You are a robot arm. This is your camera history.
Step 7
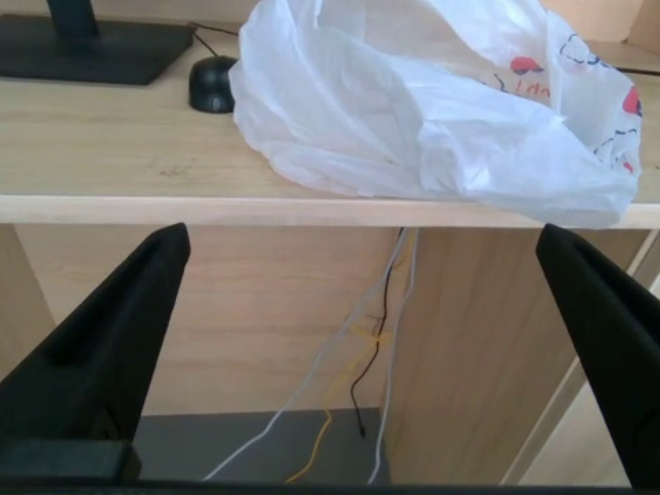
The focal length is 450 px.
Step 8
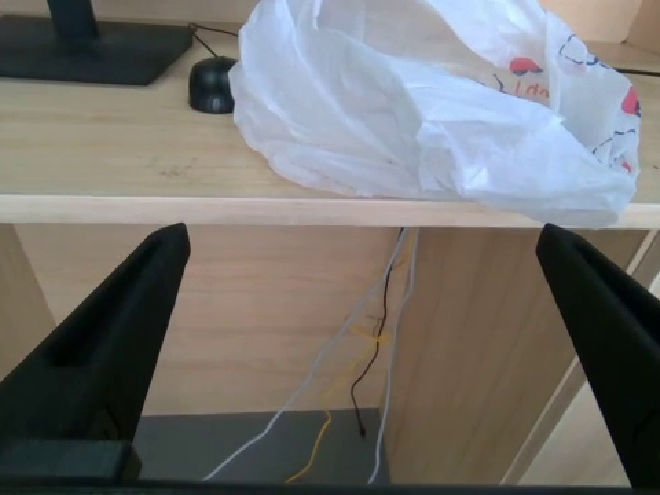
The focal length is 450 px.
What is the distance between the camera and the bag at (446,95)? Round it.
0.17 meters

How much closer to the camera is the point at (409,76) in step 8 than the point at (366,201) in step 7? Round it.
0.09 meters

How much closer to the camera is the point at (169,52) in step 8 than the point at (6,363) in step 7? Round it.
0.30 meters

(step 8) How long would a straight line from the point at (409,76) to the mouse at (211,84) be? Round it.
0.24 meters

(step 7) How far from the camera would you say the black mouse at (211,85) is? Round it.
0.36 meters

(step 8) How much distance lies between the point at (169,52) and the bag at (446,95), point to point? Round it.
0.39 meters

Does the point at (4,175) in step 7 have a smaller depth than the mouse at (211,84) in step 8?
yes

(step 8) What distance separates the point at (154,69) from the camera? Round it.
0.43 meters

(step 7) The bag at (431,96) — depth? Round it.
0.17 meters

